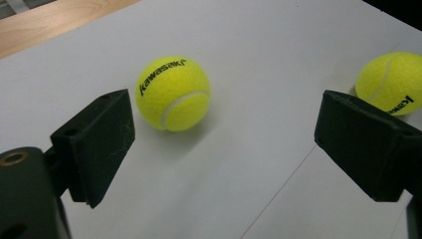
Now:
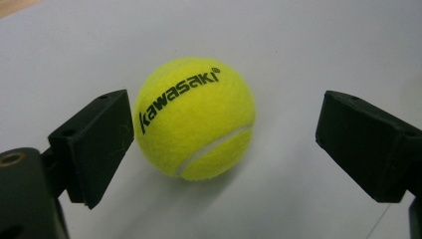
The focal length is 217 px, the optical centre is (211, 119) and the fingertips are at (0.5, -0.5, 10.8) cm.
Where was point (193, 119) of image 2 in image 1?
[170, 83]
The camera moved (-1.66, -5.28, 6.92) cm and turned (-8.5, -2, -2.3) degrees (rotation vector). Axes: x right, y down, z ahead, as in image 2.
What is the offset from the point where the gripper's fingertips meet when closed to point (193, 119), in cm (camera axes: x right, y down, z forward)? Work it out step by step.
In image 1: (170, 83)
Lens distortion: small
With the camera's turn undone = (170, 83) rotated by (8.5, 2, 2.3) degrees = (179, 48)
Disparity in y = 48 - 119 = -71 px
Pixels from centre = 48 - 119 = -71 px
Depth = (focal length * move down - pixels from centre * move ahead) / disparity = (217 * (-5.28) - (-71) * 6.92) / (-71) = (-1145.76 - (-491.32)) / (-71) = -654.44 / (-71) = 9.2 cm
Right of the camera = (x - centre x) * depth / focal length = (193 - 211) * 9.2 / 217 = -0.8 cm
Down from the camera = (y - centre y) * depth / focal length = (119 - 119) * 9.2 / 217 = 0.0 cm
Offset = (right, down, depth) - fingertips = (-0.8, 0.0, 9.2) - (0.5, -0.5, 10.8) = (-1.3, 0.5, -1.6) cm
Between the fingers? yes
